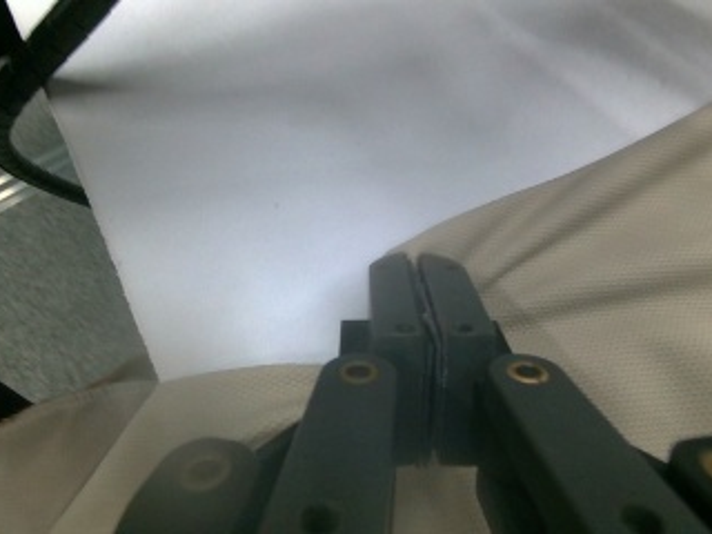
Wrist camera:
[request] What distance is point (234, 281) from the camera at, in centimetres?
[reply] 13.6
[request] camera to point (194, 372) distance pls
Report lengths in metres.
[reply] 0.106
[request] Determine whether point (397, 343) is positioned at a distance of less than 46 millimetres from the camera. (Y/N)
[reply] N
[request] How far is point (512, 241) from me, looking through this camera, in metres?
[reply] 0.123
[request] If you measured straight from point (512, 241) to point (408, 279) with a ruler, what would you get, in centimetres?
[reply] 4.0
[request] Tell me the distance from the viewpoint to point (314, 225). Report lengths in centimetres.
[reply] 14.1
